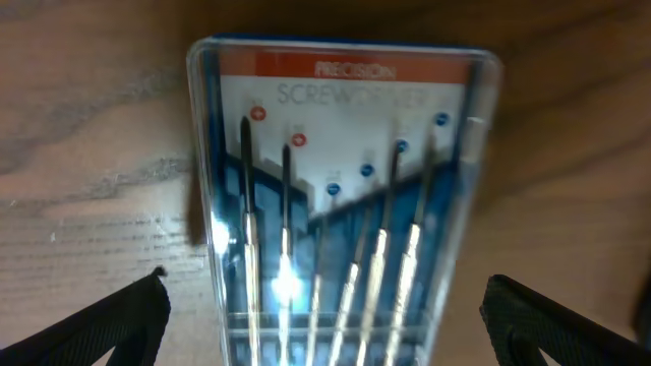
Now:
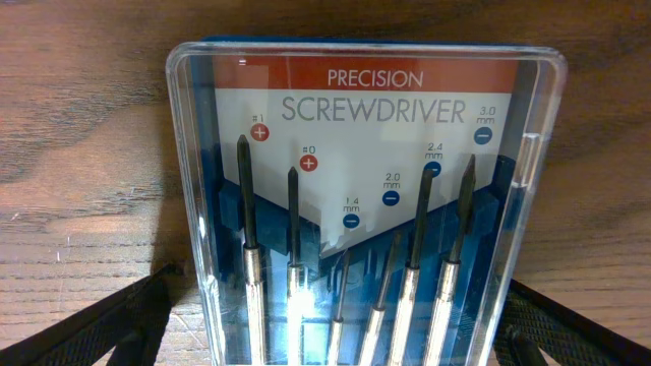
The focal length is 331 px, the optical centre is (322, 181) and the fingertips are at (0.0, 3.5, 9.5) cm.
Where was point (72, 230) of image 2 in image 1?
[65, 213]
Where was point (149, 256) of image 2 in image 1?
[134, 234]
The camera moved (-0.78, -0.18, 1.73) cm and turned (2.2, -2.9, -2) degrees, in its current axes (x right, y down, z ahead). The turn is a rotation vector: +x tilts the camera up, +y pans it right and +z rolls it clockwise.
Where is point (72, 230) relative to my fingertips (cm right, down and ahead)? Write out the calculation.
In image 1: (65, 213)
Lens distortion: small
Without the rotation = (65, 213) rotated by (-2.2, 2.9, 2) degrees = (89, 216)
Shift in x = 89 − 72 = 17 px
Pixels from centre = 89 − 322 = -233 px
Depth = (focal length × move right − pixels from centre × move ahead) ÷ shift = (331 × (-0.78) − (-233) × 1.73) ÷ 17 = (-258.18 − (-403.09)) ÷ 17 = 144.91 ÷ 17 = 8.5 cm
Right of the camera = (x − centre x) × depth ÷ focal length = (72 − 322) × 8.5 ÷ 331 = -6.4 cm
Down from the camera = (y − centre y) × depth ÷ focal length = (230 − 181) × 8.5 ÷ 331 = 1.3 cm
From the fingertips = (right, down, depth) − fingertips = (-6.4, 1.3, 8.5) − (0.0, 3.5, 9.5) = (-6.4, -2.2, -1.0) cm
Would the fingertips close on that exact spot? no
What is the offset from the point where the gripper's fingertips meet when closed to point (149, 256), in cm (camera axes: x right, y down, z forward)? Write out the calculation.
In image 1: (134, 234)
Lens distortion: small
Without the rotation = (134, 234) rotated by (-2.2, 2.9, 2) degrees = (153, 239)
Shift in y = 239 − 256 = -17 px
Pixels from centre = 239 − 181 = 58 px
Depth = (focal length × move down − pixels from centre × move ahead) ÷ shift = (331 × (-0.18) − 58 × 1.73) ÷ (-17) = (-59.58 − 100.34) ÷ (-17) = -159.92 ÷ (-17) = 9.4 cm
Right of the camera = (x − centre x) × depth ÷ focal length = (149 − 322) × 9.4 ÷ 331 = -4.9 cm
Down from the camera = (y − centre y) × depth ÷ focal length = (256 − 181) × 9.4 ÷ 331 = 2.1 cm
From the fingertips = (right, down, depth) − fingertips = (-4.9, 2.1, 9.4) − (0.0, 3.5, 9.5) = (-4.9, -1.4, -0.1) cm
Would the fingertips close on that exact spot? maybe
